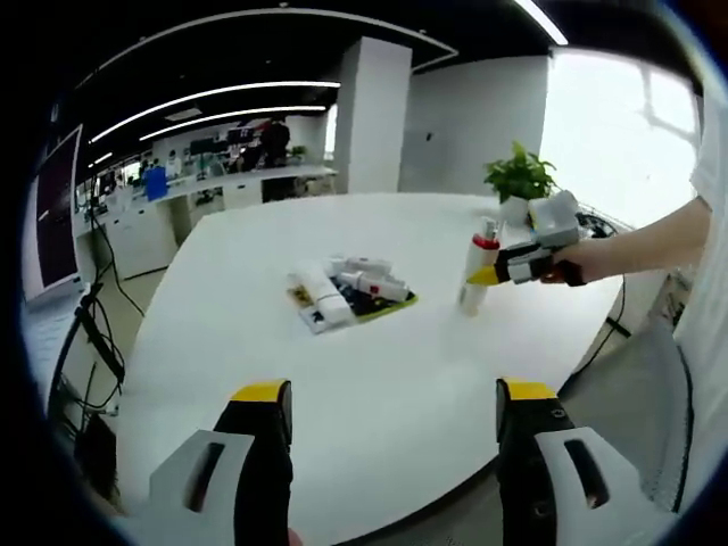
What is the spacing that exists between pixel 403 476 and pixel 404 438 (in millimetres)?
42

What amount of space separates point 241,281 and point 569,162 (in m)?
2.604

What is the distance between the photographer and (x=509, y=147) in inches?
81.92

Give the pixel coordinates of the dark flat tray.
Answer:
(353,300)

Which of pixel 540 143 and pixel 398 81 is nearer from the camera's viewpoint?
pixel 540 143

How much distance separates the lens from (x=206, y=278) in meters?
0.415

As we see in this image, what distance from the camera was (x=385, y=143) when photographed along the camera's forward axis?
102.43 inches

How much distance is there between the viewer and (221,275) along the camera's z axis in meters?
0.427

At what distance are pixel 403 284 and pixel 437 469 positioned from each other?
0.283 meters

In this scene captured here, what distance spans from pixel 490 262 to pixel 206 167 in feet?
18.213

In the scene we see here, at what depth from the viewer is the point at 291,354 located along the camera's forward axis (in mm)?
286

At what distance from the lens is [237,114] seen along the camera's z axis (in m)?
3.656

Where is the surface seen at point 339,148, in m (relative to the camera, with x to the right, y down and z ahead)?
(-0.591, -1.623, 2.620)

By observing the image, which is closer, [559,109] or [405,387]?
[405,387]

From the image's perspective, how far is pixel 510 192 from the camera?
2.935 feet

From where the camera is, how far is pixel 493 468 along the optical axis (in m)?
0.169

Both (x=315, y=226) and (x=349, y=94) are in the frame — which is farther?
(x=349, y=94)

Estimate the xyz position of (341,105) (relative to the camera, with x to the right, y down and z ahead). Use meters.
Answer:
(-0.558, -2.140, 2.346)
